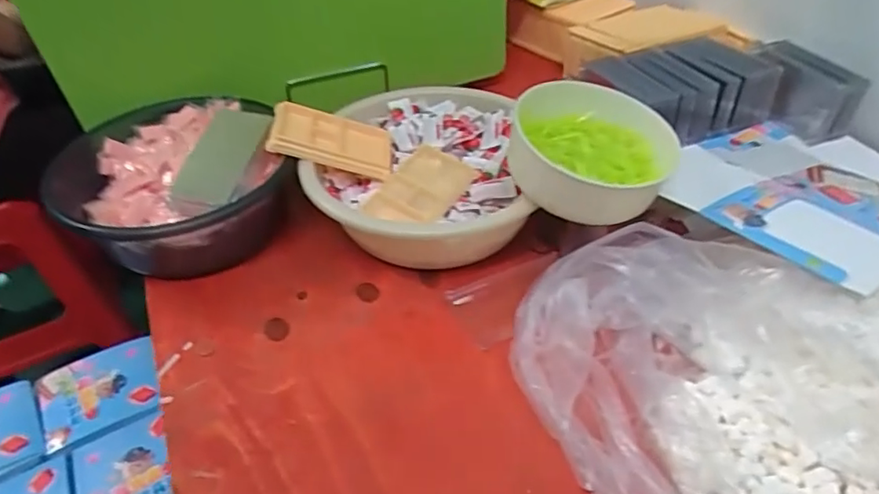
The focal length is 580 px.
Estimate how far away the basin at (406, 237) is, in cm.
67.7
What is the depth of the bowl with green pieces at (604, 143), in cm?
56.5
